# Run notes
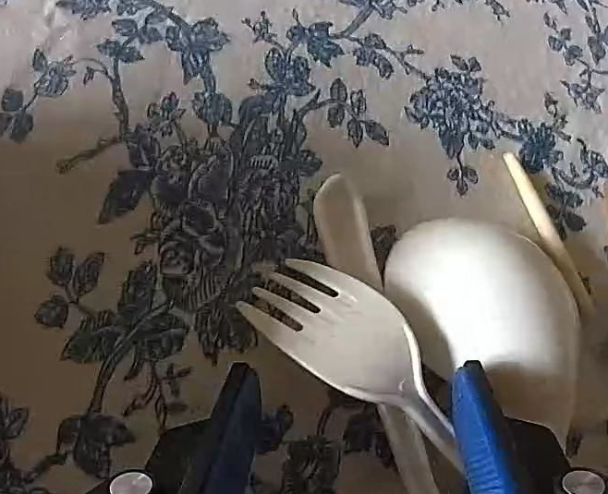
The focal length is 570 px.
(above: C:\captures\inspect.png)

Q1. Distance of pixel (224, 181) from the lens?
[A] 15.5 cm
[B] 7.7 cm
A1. A

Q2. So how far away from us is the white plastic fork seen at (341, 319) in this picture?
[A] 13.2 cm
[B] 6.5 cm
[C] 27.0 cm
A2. A

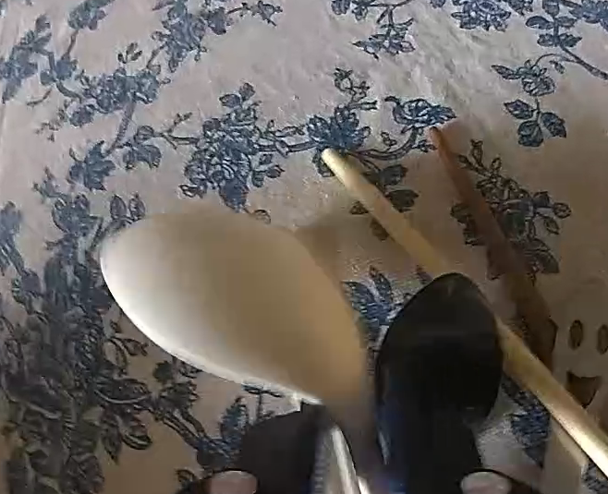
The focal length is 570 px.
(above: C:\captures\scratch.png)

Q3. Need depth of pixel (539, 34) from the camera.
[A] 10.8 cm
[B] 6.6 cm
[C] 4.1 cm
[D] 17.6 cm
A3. D

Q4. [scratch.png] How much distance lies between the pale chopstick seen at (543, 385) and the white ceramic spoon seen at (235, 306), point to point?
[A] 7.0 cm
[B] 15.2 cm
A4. A

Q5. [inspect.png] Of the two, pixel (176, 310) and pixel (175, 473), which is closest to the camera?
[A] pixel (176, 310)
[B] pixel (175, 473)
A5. B

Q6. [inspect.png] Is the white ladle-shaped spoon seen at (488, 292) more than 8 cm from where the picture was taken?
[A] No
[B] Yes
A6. B

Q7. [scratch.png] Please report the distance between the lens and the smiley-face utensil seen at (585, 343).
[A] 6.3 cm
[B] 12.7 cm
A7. B

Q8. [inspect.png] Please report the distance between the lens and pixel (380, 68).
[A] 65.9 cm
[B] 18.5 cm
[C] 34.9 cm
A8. B

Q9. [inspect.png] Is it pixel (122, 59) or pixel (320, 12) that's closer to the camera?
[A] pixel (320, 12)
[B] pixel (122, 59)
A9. B

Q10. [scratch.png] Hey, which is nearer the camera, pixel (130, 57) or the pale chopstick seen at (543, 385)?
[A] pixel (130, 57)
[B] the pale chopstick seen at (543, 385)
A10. B

